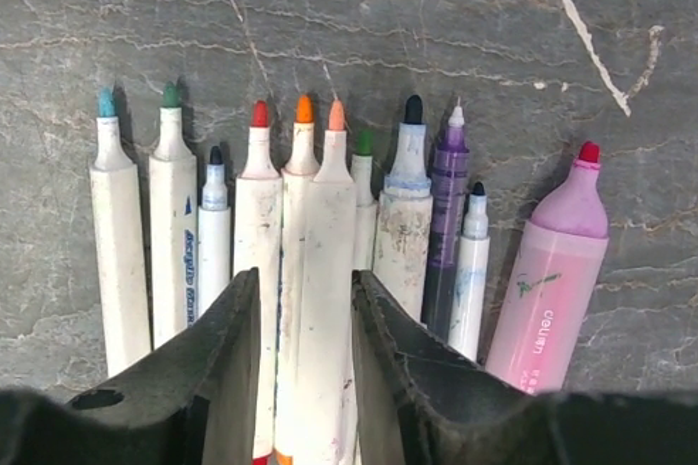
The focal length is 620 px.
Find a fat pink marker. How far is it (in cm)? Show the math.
Location: (555, 275)
Edges: (518, 255), (596, 278)
Apparent span = sqrt((596 - 518)^2 + (278 - 255)^2) = 81 px
True span ≈ 2.2 cm
Distance = focal length * true span / apparent span = 620 * 2.2 / 81 = 16.8 cm
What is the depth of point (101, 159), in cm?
16.5
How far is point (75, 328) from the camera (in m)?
0.183
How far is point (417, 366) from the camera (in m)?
0.087
